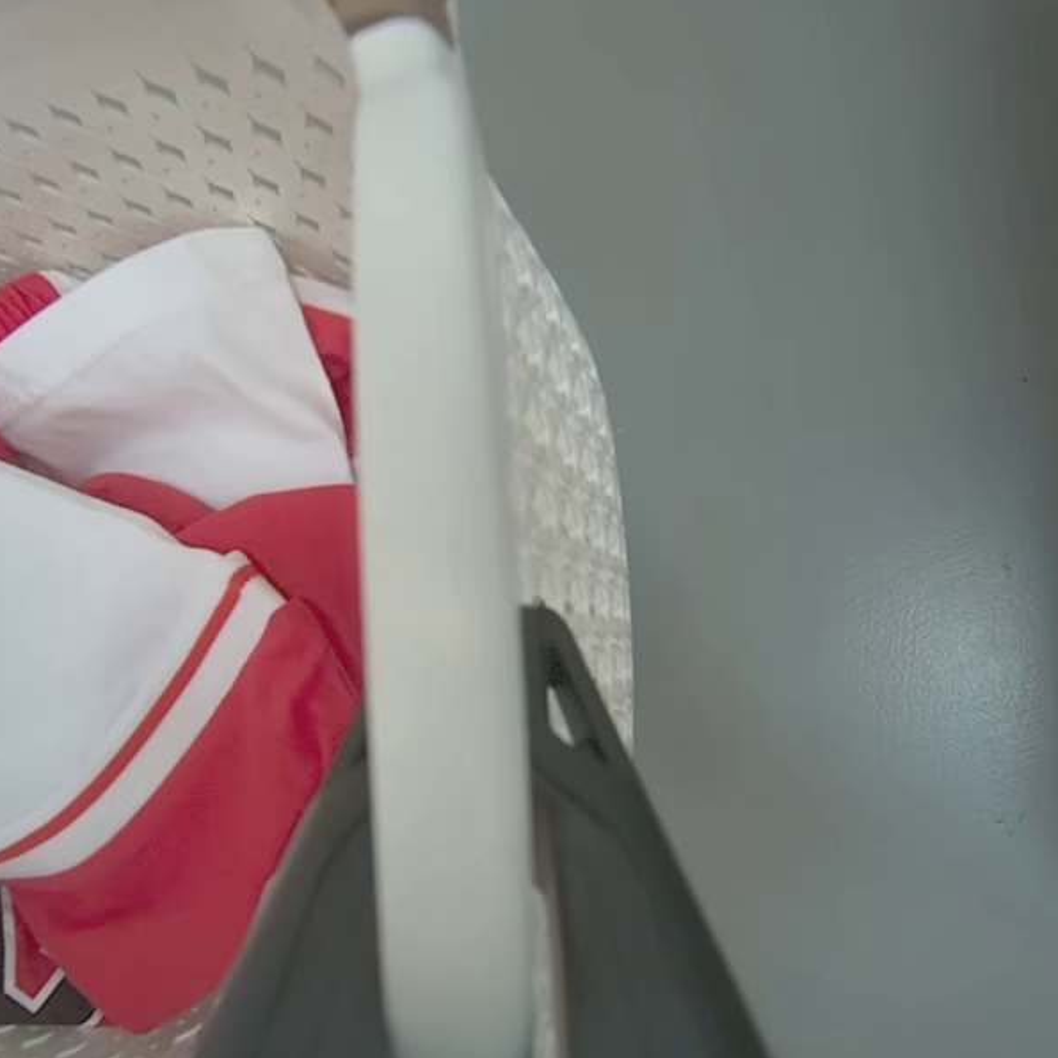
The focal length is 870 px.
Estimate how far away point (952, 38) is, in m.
0.191
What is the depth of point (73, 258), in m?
0.208
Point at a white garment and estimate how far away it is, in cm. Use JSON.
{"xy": [157, 383], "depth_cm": 20.2}
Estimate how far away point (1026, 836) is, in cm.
18.5
